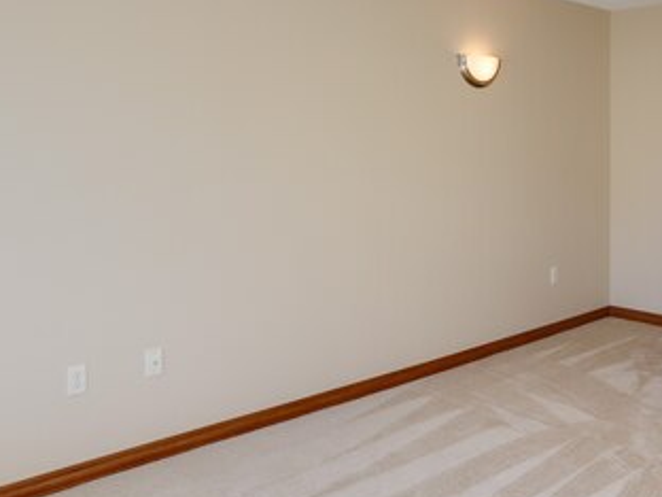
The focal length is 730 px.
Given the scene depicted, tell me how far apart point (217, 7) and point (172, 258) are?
116 centimetres

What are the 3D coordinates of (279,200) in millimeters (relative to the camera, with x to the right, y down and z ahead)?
(-241, -241, 3729)

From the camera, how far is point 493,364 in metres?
4.52

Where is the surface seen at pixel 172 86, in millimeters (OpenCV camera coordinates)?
(-675, -721, 3373)

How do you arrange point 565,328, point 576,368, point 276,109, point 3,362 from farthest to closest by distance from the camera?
point 565,328 > point 576,368 > point 276,109 > point 3,362

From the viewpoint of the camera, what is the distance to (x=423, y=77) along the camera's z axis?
420cm

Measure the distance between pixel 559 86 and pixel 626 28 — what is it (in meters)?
0.83

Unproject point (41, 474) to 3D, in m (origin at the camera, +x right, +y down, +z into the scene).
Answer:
(-1.12, 0.89, 3.20)

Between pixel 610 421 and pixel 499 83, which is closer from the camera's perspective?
pixel 610 421

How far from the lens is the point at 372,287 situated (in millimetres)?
4113

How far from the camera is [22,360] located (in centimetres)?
313

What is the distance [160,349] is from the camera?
11.3 ft

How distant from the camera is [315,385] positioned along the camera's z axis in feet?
12.9

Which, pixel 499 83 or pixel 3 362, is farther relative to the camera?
pixel 499 83

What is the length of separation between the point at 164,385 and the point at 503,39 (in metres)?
2.90

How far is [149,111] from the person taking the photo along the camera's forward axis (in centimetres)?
333

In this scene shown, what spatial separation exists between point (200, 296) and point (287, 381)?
0.67 metres

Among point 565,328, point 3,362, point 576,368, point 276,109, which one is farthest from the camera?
point 565,328

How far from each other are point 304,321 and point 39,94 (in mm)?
1605

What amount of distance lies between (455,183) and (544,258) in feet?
3.41

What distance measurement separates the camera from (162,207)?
3.41 meters

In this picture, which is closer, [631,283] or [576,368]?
[576,368]

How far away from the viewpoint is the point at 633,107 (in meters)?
5.16
